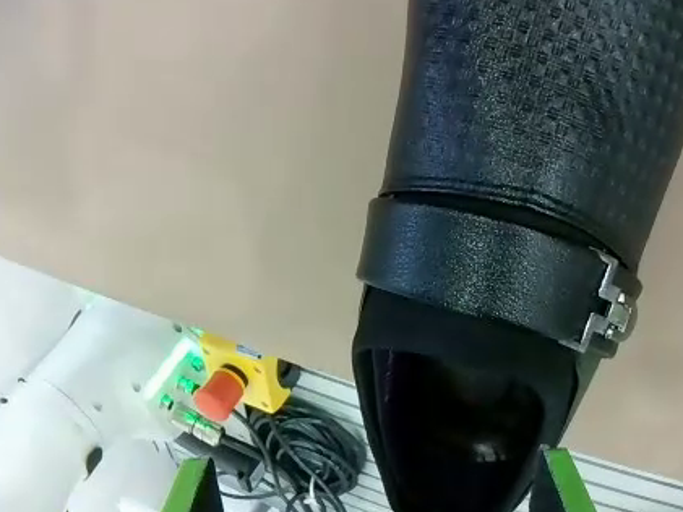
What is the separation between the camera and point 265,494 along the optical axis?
2.330 ft

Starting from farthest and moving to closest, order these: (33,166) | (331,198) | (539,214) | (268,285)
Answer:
(33,166) → (268,285) → (331,198) → (539,214)

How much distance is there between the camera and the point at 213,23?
227 millimetres

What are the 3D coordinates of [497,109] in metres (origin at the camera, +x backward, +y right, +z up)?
(-0.124, 0.034, 0.033)

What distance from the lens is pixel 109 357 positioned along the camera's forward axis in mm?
556

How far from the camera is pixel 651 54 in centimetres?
11.8

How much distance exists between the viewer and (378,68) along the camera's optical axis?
208 mm

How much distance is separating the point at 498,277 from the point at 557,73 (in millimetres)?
47

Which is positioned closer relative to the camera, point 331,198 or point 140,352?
point 331,198

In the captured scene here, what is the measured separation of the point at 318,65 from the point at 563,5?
0.394ft

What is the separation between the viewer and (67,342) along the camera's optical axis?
558mm

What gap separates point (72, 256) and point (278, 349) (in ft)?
0.556

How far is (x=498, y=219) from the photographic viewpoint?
0.125 metres

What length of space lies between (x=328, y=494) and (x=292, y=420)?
11.8 centimetres

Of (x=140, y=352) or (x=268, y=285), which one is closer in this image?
(x=268, y=285)

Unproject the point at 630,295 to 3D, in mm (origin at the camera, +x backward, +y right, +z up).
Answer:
(-138, 74, -9)

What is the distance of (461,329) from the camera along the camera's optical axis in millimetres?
132

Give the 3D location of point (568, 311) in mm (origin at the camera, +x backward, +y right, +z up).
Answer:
(-128, 52, -12)

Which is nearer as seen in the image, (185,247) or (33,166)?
(185,247)

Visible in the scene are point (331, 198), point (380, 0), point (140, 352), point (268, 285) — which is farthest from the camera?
point (140, 352)

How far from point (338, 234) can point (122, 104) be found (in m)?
0.128

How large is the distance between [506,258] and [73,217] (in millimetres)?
314

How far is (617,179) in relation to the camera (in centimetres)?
12.5
